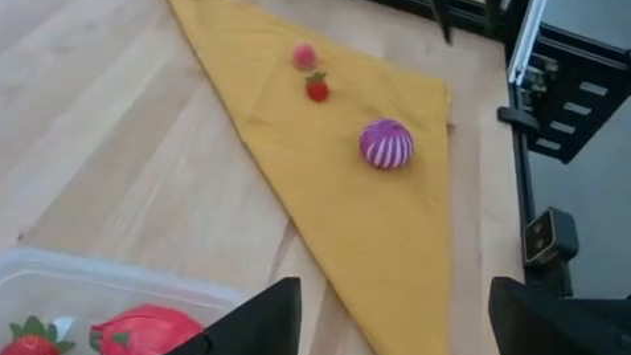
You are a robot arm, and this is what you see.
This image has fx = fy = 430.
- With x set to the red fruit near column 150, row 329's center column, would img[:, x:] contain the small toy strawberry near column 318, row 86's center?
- Yes
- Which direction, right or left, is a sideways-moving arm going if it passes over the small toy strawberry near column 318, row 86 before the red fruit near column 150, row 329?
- Left
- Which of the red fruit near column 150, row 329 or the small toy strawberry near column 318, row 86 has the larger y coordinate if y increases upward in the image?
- The small toy strawberry
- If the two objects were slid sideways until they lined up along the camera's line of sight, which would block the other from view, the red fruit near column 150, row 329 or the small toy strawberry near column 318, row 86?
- The red fruit
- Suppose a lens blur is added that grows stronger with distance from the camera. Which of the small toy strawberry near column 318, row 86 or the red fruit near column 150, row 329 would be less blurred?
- The red fruit
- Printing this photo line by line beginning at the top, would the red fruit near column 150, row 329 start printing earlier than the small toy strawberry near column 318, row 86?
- No
